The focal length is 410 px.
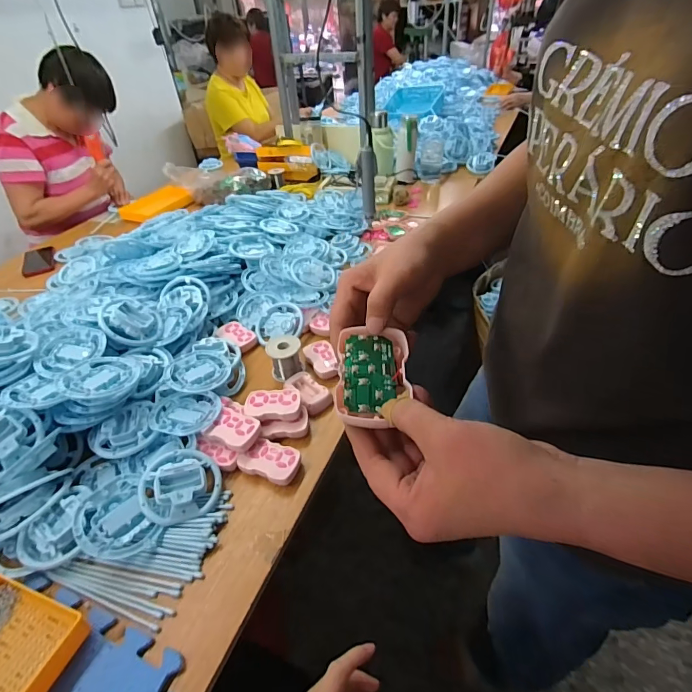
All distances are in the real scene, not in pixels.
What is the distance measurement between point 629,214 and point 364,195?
0.857m

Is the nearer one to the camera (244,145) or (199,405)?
(199,405)

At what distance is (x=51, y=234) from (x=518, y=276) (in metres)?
1.592

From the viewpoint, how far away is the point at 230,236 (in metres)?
1.019

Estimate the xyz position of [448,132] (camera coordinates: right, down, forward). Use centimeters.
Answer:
(42.0, -87.5, 166.7)

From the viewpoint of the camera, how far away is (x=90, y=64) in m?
1.255

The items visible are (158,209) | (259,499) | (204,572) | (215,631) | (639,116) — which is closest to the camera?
(639,116)

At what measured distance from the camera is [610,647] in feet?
3.335

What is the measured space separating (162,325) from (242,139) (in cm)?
142.8

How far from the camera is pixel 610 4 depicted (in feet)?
0.826

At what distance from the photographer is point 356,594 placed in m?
1.104

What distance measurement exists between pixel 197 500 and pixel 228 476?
6.2 centimetres

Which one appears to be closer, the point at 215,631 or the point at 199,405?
the point at 215,631

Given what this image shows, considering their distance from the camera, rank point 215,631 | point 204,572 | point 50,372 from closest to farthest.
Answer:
point 215,631 < point 204,572 < point 50,372

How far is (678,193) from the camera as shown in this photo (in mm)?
192

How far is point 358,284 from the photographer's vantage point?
1.153 feet

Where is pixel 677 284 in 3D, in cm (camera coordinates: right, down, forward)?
(17.3, -3.2, 21.2)

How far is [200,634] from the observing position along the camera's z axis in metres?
0.447

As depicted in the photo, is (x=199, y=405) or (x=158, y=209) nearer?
(x=199, y=405)

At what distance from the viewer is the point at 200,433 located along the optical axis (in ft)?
2.051

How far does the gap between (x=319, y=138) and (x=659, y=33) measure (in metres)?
1.528

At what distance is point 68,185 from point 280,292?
3.263 ft

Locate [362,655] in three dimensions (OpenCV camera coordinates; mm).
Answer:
(14, 252, 334)
